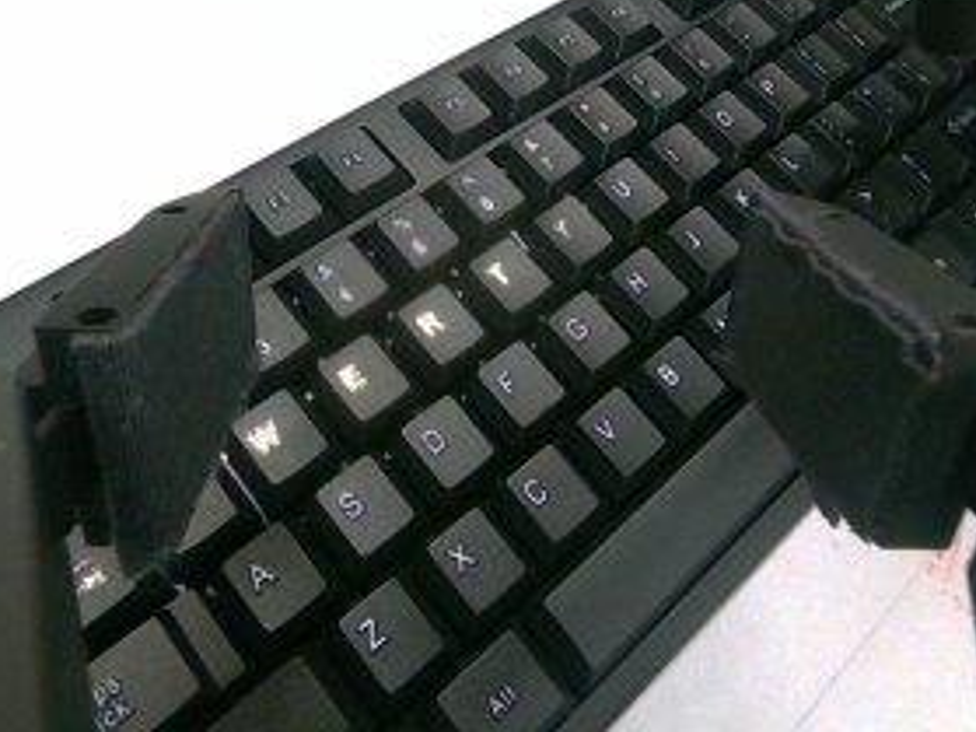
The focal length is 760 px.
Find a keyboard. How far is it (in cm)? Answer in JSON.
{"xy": [505, 492], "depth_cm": 13.8}
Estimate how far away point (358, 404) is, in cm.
14.0
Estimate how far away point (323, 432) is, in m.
0.14
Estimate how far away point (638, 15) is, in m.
0.20
